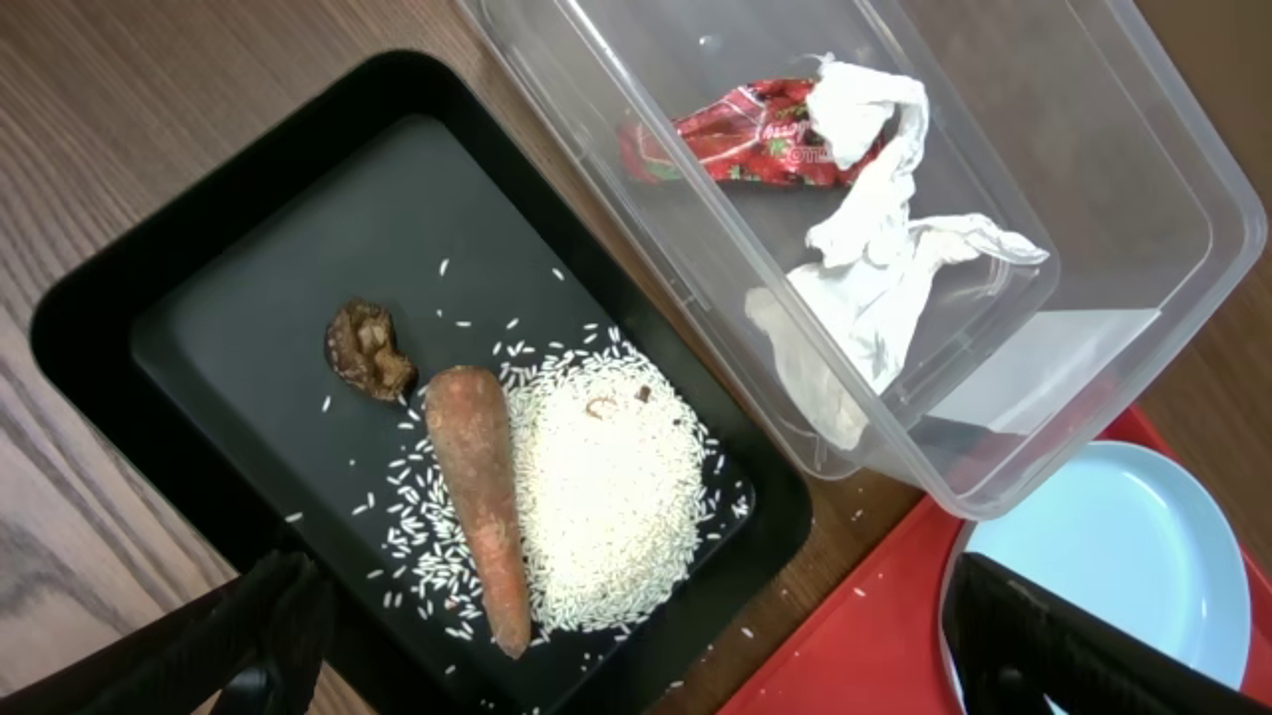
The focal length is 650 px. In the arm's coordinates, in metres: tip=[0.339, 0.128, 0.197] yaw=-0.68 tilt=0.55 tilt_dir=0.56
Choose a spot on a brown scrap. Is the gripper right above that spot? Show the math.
Brown scrap: at (368, 348)
Going straight down, the gripper lands at: (546, 460)
Offset right in the picture: about -0.075 m
Offset up in the picture: about 0.048 m
Picture right, in the arm's axes = (cos(yaw), sin(yaw)) = (cos(-0.68), sin(-0.68)) = (0.778, -0.629)
Picture up, in the arm's axes = (-sin(yaw), cos(yaw)) = (0.629, 0.778)
Move = offset right * picture right + offset up * picture up = -0.075 * (0.778, -0.629) + 0.048 * (0.629, 0.778) = (-0.028, 0.085) m
Target = tip + move = (0.339, 0.128) + (-0.028, 0.085) = (0.311, 0.213) m
Length of the move = sqrt((-0.028)^2 + 0.085^2) = 0.089 m
Lined up (within 0.02 m)? 0.089 >= 0.02, so no
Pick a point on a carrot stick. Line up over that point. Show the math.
Carrot stick: at (483, 495)
Going straight down, the gripper lands at: (546, 460)
Offset right in the picture: about -0.027 m
Offset up in the picture: about -0.011 m
Picture right, in the arm's axes = (cos(yaw), sin(yaw)) = (cos(-0.68), sin(-0.68)) = (0.778, -0.629)
Picture up, in the arm's axes = (-sin(yaw), cos(yaw)) = (0.629, 0.778)
Move = offset right * picture right + offset up * picture up = -0.027 * (0.778, -0.629) + (-0.011) * (0.629, 0.778) = (-0.028, 0.008) m
Target = tip + move = (0.339, 0.128) + (-0.028, 0.008) = (0.311, 0.136) m
Length of the move = sqrt((-0.028)^2 + 0.008^2) = 0.029 m
Lined up before moving (within 0.02 m)? 0.029 >= 0.02, so no
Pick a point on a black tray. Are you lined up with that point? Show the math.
Black tray: at (120, 340)
Going straight down, the gripper lands at: (546, 460)
Offset right in the picture: about -0.175 m
Offset up in the picture: about 0.050 m
Picture right, in the arm's axes = (cos(yaw), sin(yaw)) = (cos(-0.68), sin(-0.68)) = (0.778, -0.629)
Picture up, in the arm's axes = (-sin(yaw), cos(yaw)) = (0.629, 0.778)
Move = offset right * picture right + offset up * picture up = -0.175 * (0.778, -0.629) + 0.050 * (0.629, 0.778) = (-0.105, 0.149) m
Target = tip + move = (0.339, 0.128) + (-0.105, 0.149) = (0.234, 0.277) m
Length of the move = sqrt((-0.105)^2 + 0.149^2) = 0.182 m
Lined up (within 0.02 m)? 0.182 >= 0.02, so no
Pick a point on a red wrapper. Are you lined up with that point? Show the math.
Red wrapper: at (746, 136)
Going straight down, the gripper lands at: (546, 460)
Offset right in the picture: about 0.090 m
Offset up in the picture: about 0.153 m
Picture right, in the arm's axes = (cos(yaw), sin(yaw)) = (cos(-0.68), sin(-0.68)) = (0.778, -0.629)
Picture up, in the arm's axes = (-sin(yaw), cos(yaw)) = (0.629, 0.778)
Move = offset right * picture right + offset up * picture up = 0.090 * (0.778, -0.629) + 0.153 * (0.629, 0.778) = (0.166, 0.062) m
Target = tip + move = (0.339, 0.128) + (0.166, 0.062) = (0.505, 0.190) m
Length of the move = sqrt(0.166^2 + 0.062^2) = 0.177 m
Lined up (within 0.02 m)? 0.177 >= 0.02, so no
